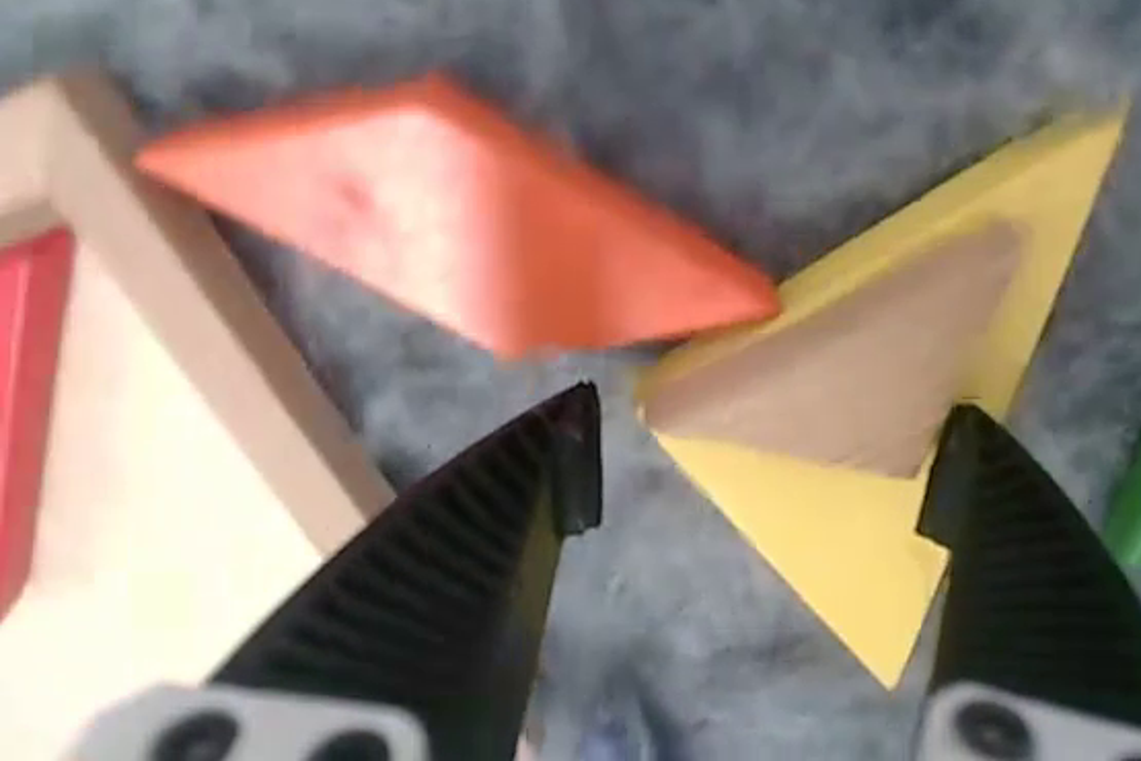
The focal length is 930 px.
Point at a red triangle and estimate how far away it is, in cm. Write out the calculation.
Location: (408, 186)
Edges: (418, 310), (513, 123)
Size in pixels = √((513 − 418)² + (310 − 123)²) = 210 px
Physical size ≈ 2.5 cm
Distance from the camera = focal length × physical size ÷ size in pixels = 930 × 2.5 ÷ 210 = 11.1 cm
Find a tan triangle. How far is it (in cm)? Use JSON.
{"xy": [852, 385], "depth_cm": 11.2}
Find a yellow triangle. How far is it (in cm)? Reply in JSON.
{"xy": [833, 525], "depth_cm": 12.6}
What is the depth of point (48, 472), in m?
0.137
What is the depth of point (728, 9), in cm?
10.2
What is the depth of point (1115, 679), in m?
0.079
